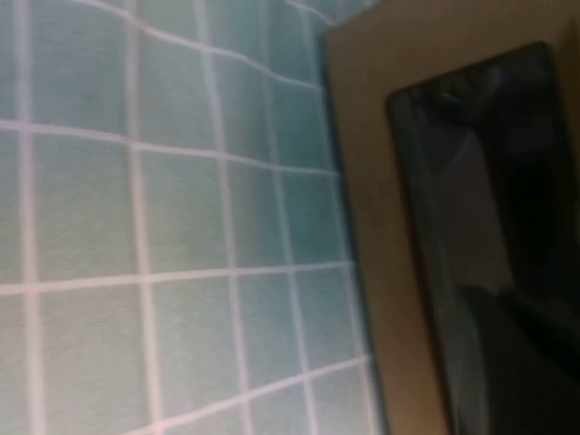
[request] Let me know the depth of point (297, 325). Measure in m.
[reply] 0.262 metres
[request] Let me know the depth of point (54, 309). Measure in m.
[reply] 0.171 metres
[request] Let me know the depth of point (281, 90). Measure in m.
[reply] 0.300 metres
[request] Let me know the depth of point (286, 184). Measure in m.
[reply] 0.283 metres
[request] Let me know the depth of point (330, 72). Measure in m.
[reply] 0.311 metres
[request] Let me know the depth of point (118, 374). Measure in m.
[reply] 0.182 metres
